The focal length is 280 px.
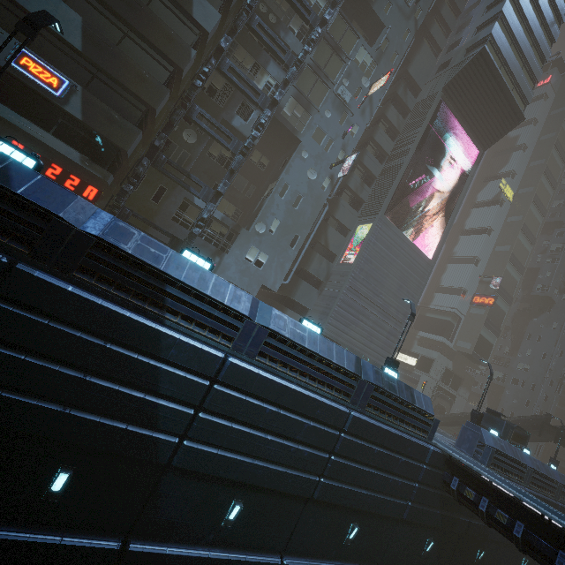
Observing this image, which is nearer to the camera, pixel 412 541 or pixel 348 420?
pixel 348 420

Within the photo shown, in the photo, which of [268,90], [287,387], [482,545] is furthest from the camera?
[268,90]

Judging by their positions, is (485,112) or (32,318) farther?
(485,112)

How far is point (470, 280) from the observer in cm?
4703

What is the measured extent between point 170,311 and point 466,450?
68.3 ft

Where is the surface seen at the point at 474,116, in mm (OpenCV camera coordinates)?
(20338, -17626, 29922)

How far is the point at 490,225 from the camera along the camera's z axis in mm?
48438

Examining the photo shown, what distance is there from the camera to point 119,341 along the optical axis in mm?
7738

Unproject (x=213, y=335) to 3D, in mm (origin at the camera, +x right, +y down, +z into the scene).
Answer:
(-2284, 1761, 9312)

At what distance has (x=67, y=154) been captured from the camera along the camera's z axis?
1454cm

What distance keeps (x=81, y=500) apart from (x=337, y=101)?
97.6ft

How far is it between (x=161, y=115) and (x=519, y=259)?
2266 inches

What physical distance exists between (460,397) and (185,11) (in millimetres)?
59539

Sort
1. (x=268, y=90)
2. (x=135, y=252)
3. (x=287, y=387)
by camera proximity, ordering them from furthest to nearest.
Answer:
(x=268, y=90), (x=287, y=387), (x=135, y=252)

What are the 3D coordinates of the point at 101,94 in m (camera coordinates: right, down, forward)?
(-9.80, -10.18, 15.26)

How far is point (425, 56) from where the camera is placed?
31234mm

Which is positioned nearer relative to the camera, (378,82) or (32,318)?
(32,318)

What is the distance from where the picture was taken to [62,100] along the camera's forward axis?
46.9 ft

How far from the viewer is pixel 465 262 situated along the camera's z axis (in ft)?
161

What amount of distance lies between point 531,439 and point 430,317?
20.5m

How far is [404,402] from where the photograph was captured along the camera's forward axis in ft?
44.7

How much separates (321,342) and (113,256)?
26.6 feet

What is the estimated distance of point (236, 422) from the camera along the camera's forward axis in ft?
31.5
